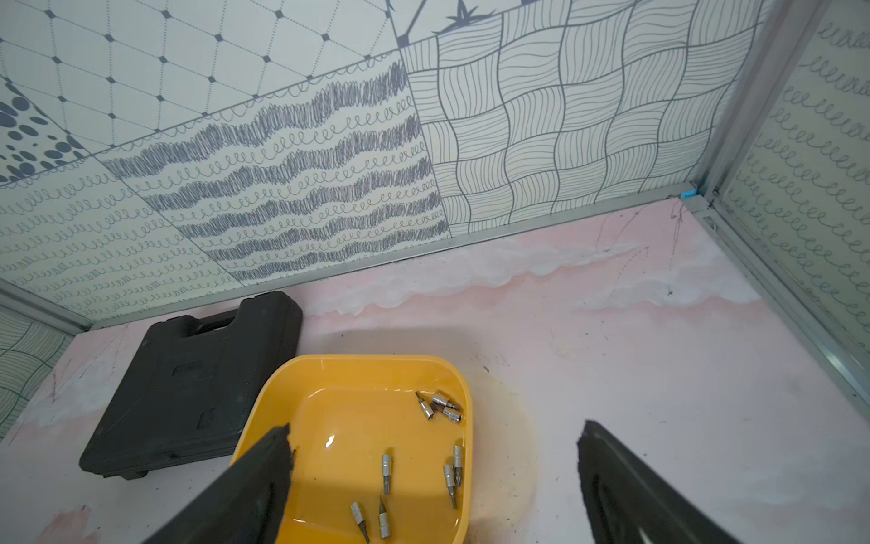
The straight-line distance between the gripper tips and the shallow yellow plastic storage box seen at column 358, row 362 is 0.267 m.
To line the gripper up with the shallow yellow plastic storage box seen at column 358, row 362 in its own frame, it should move 0.084 m left and 0.157 m down.
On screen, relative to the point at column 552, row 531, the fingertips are higher.
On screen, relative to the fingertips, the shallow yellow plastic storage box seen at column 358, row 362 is higher.
